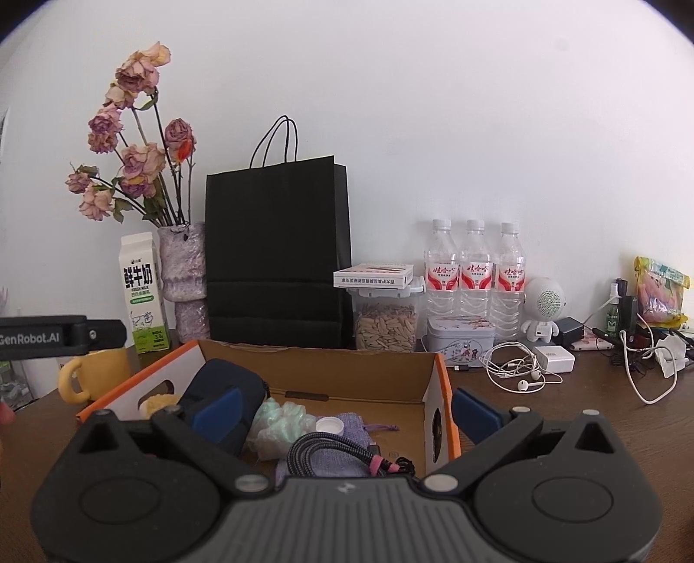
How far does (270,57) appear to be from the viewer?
20.41 inches

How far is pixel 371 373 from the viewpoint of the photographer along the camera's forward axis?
0.384 meters

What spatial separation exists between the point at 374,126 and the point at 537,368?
1.664 feet

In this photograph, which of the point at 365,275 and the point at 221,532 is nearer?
the point at 221,532

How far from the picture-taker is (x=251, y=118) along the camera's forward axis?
565 millimetres

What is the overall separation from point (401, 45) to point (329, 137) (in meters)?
0.254

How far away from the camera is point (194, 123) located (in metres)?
0.586

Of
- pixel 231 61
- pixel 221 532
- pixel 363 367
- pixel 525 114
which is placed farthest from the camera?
pixel 231 61

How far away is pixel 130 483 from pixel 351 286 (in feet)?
1.320

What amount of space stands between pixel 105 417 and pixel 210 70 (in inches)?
31.57

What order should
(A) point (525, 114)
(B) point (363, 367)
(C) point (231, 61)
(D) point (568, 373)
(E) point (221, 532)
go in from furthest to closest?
(C) point (231, 61) → (A) point (525, 114) → (D) point (568, 373) → (B) point (363, 367) → (E) point (221, 532)

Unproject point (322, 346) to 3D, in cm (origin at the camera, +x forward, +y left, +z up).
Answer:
(53.6, 4.3, -5.7)

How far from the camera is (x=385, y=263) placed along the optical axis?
60.0cm

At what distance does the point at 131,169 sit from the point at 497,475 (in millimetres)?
603

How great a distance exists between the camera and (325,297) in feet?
1.686

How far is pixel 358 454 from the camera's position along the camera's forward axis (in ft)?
0.853

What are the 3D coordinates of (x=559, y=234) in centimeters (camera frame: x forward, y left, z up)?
(51.8, -41.2, 15.3)

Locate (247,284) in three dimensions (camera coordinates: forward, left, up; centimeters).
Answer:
(54.1, 17.5, 4.8)

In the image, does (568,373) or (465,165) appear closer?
(568,373)

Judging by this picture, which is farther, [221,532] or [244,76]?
[244,76]

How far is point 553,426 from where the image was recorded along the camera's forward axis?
2.96 inches

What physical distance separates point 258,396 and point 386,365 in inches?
6.07

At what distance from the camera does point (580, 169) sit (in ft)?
1.548
